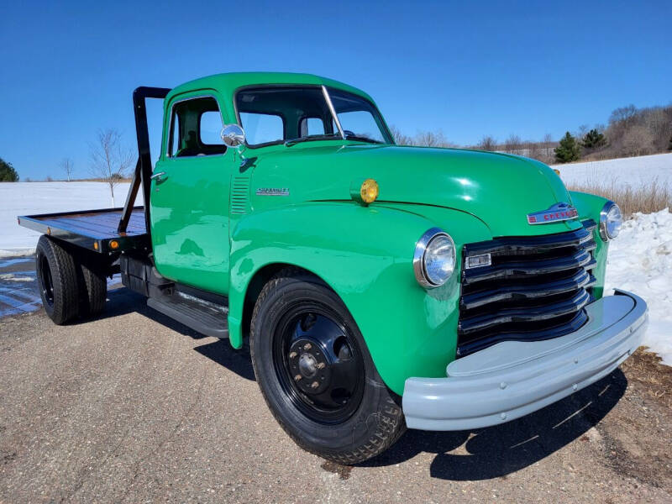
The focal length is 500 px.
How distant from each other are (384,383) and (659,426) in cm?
184

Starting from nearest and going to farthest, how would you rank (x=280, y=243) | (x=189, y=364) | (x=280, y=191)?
1. (x=280, y=243)
2. (x=280, y=191)
3. (x=189, y=364)

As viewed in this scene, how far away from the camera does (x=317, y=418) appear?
256 cm

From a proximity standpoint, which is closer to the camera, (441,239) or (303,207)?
(441,239)

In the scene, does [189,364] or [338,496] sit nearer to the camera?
[338,496]

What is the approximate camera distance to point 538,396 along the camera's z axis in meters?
2.02

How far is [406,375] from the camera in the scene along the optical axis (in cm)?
207

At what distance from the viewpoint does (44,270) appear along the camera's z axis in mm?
5516

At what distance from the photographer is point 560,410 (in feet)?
10.1

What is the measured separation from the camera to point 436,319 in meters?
2.08

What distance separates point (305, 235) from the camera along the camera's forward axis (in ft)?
7.93

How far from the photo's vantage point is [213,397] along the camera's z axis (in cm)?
335

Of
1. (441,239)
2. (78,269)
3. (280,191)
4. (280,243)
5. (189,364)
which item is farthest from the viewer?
(78,269)

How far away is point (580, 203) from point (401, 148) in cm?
129

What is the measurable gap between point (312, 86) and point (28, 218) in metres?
4.05

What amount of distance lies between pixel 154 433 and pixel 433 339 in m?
1.80

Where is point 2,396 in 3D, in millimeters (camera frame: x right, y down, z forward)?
(-2306, 1001, 3426)

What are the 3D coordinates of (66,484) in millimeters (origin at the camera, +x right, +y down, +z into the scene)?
(-1303, 1124, 2400)

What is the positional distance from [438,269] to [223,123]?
2086 mm

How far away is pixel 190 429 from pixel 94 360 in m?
1.63

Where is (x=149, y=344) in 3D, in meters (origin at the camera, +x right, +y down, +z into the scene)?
(-1.67, 0.83, 4.45)

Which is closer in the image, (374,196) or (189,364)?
(374,196)

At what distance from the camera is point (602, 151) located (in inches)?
2089
